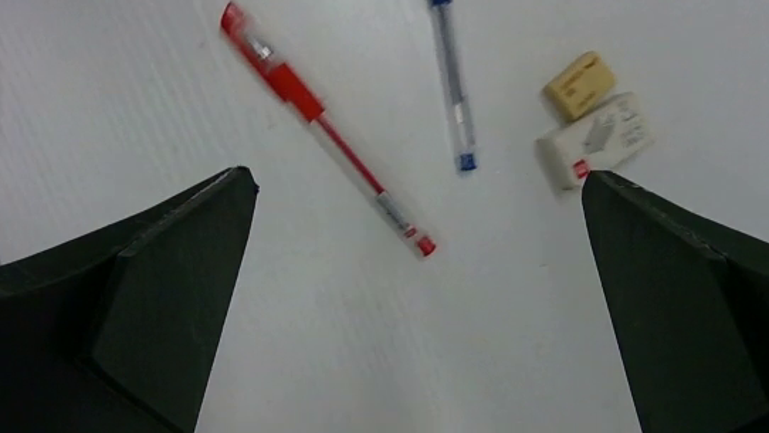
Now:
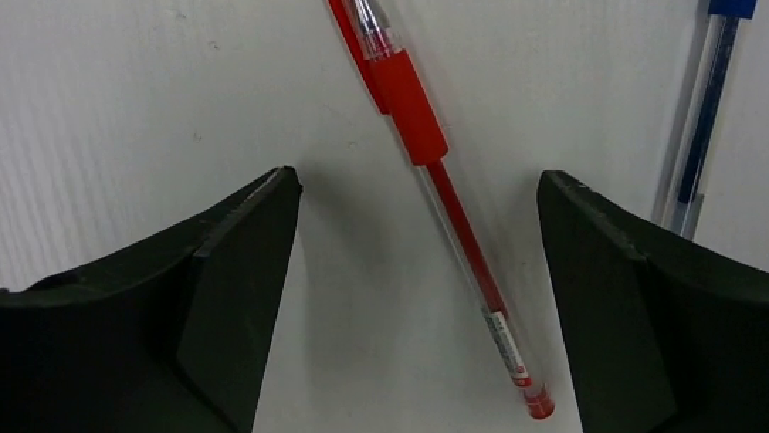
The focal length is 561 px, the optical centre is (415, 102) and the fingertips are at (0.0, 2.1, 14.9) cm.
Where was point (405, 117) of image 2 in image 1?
[295, 98]
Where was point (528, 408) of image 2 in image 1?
[418, 250]
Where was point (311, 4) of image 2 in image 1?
[226, 54]
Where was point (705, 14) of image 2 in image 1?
[430, 8]
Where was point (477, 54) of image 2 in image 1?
[325, 55]
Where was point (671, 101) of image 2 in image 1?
[432, 54]
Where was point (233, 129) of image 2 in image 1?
[196, 138]
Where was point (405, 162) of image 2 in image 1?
[303, 125]
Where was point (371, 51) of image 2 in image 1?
[267, 69]
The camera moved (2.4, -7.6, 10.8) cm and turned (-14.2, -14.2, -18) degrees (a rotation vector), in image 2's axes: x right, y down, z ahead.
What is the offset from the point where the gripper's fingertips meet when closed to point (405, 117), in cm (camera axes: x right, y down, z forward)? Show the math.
In image 1: (295, 98)
Lens distortion: small
Corrected for the turn = (295, 98) rotated by (14.2, 14.2, 18) degrees = (462, -57)
Shift in y = -57 - 117 = -174 px
Pixels from centre = -57 - 102 = -159 px
Depth = (focal length * move down - pixels from centre * move ahead) / shift = (561 * (-7.6) - (-159) * 10.8) / (-174) = (-4263.6 - (-1717.2)) / (-174) = -2546.4 / (-174) = 14.6 cm
Right of the camera = (x - centre x) * depth / focal length = (405 - 415) * 14.6 / 561 = -0.3 cm
Down from the camera = (y - centre y) * depth / focal length = (117 - 102) * 14.6 / 561 = 0.4 cm
Offset = (right, down, depth) - fingertips = (-0.3, 0.4, 14.6) - (0.0, 2.1, 14.9) = (-0.3, -1.7, -0.3) cm
Would the fingertips close on that exact spot? maybe
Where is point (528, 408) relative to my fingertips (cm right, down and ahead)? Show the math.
In image 1: (418, 250)
Lens distortion: small
Corrected for the turn = (418, 250) rotated by (14.2, 14.2, 18) degrees = (531, 127)
Shift in y = 127 - 408 = -281 px
Pixels from centre = 127 - 102 = 25 px
Depth = (focal length * move down - pixels from centre * move ahead) / shift = (561 * (-7.6) - 25 * 10.8) / (-281) = (-4263.6 - 270) / (-281) = -4533.6 / (-281) = 16.1 cm
Right of the camera = (x - centre x) * depth / focal length = (528 - 415) * 16.1 / 561 = 3.2 cm
Down from the camera = (y - centre y) * depth / focal length = (408 - 102) * 16.1 / 561 = 8.8 cm
Offset = (right, down, depth) - fingertips = (3.2, 8.8, 16.1) - (0.0, 2.1, 14.9) = (3.2, 6.7, 1.2) cm
Would the fingertips close on that exact spot? no
